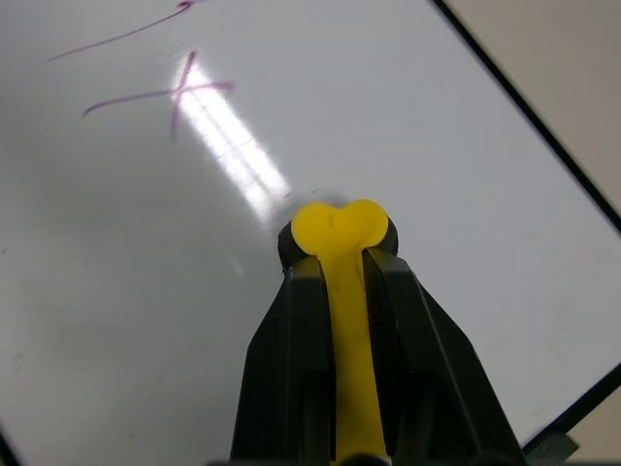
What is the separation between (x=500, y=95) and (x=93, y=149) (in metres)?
0.146

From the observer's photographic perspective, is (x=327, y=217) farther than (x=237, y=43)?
No

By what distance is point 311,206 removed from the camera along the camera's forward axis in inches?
4.31

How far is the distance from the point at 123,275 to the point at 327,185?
2.89 inches

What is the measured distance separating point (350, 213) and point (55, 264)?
9.4cm

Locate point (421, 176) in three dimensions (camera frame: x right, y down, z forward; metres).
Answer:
(0.041, -0.020, 0.137)

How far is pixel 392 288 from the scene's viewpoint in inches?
3.02

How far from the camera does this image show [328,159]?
0.443 feet

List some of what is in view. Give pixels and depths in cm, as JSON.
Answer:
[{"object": "yellow eraser", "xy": [340, 227], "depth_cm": 10.5}]

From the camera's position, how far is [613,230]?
0.137 metres

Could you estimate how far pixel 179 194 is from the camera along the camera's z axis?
128mm

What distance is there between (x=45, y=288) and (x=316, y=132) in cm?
10.2

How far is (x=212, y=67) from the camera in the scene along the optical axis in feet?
0.443

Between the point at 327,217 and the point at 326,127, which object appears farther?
the point at 326,127

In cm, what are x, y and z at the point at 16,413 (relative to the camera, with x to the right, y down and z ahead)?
(-8.6, 5.4, 11.3)

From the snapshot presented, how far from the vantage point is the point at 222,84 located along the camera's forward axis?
13.5cm

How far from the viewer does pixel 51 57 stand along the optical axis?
0.424 feet
